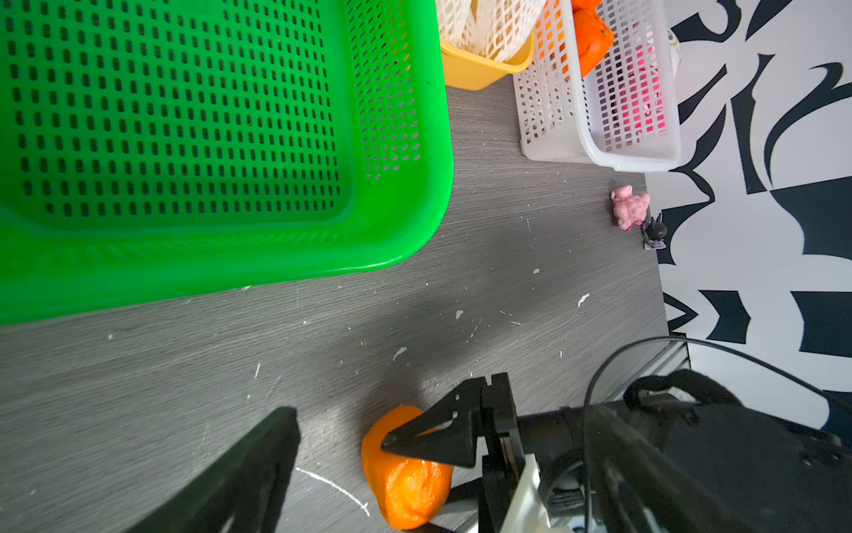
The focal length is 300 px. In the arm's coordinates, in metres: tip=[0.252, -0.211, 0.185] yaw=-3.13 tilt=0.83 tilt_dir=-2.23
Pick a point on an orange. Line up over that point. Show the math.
Orange: pixel (409, 483)
Spot straight below the gripper: (313, 353)
Gap right in the picture ~ 0.053 m
Gap up in the picture ~ -0.078 m
Picture right, in the arm's axes = (cos(yaw), sin(yaw)) = (cos(-3.13), sin(-3.13)) = (-1.000, -0.012)
Picture up, in the arm's axes = (-sin(yaw), cos(yaw)) = (0.012, -1.000)
Move = gap right * picture right + gap up * picture up = 0.053 * (-1.000, -0.012) + (-0.078) * (0.012, -1.000) = (-0.054, 0.077) m
Target = tip + move = (0.252, -0.211) + (-0.054, 0.077) = (0.198, -0.134) m
Distance to move = sqrt((-0.054)**2 + 0.077**2) = 0.094 m
Lined up before the move (within 0.02 m)? 0.094 >= 0.02, so no
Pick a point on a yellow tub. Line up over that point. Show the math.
Yellow tub: pixel (471, 73)
Spot straight below the gripper: (313, 353)
Gap right in the picture ~ 0.124 m
Gap up in the picture ~ 0.247 m
Picture right, in the arm's axes = (cos(yaw), sin(yaw)) = (cos(-3.13), sin(-3.13)) = (-1.000, -0.012)
Picture up, in the arm's axes = (-sin(yaw), cos(yaw)) = (0.012, -1.000)
Move = gap right * picture right + gap up * picture up = 0.124 * (-1.000, -0.012) + 0.247 * (0.012, -1.000) = (-0.121, -0.248) m
Target = tip + move = (0.252, -0.211) + (-0.121, -0.248) = (0.131, -0.459) m
Distance to move = sqrt((-0.121)**2 + (-0.248)**2) = 0.276 m
Lined up before the move (within 0.02 m)? 0.276 >= 0.02, so no
